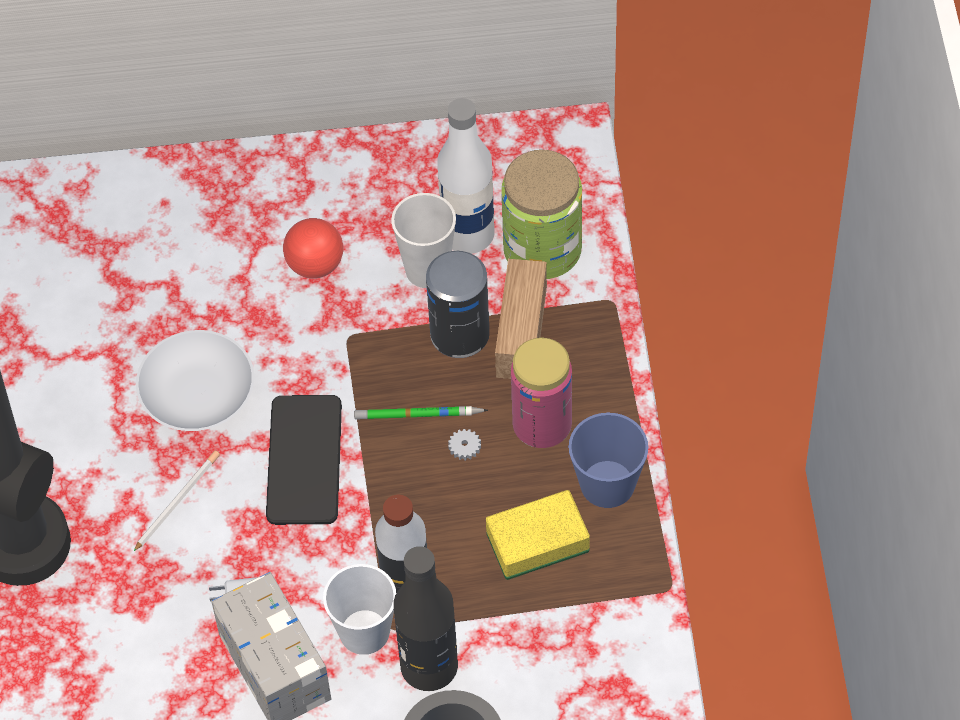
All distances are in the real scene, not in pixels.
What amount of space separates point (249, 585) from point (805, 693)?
4.169 ft

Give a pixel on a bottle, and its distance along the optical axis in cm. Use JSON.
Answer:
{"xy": [467, 179], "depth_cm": 309.8}

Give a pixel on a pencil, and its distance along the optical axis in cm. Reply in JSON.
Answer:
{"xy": [177, 499], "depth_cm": 305.0}

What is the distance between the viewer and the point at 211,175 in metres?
3.29

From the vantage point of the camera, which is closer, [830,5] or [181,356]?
[181,356]

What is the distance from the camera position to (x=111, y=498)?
120.51 inches

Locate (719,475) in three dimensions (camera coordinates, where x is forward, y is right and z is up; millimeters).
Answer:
(4141, 349, -168)

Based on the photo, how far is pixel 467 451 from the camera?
307.1cm

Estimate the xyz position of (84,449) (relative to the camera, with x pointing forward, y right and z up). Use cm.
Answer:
(309.5, -43.1, -9.8)

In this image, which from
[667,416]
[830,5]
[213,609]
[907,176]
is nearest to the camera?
[213,609]

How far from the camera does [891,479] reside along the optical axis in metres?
3.42

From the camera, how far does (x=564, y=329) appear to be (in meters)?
3.16

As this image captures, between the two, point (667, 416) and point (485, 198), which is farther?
point (667, 416)

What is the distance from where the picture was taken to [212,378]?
313.4cm

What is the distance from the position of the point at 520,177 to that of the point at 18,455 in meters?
0.64

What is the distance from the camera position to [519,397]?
9.852 ft

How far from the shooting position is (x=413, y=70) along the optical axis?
3.27 metres

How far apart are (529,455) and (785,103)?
5.153 feet

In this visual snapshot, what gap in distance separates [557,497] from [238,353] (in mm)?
400
